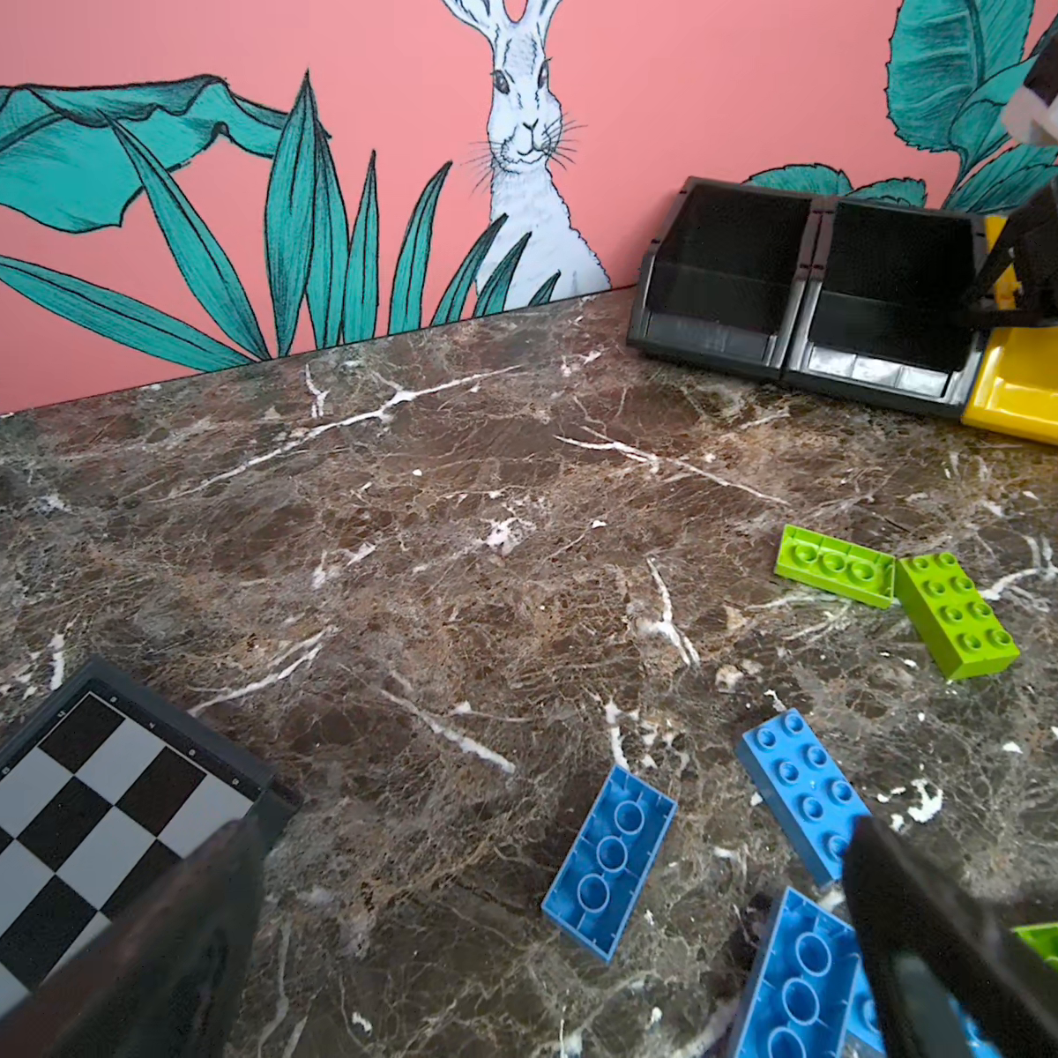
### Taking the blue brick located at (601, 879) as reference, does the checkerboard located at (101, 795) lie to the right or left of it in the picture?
Left

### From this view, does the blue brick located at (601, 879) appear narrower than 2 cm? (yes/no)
No

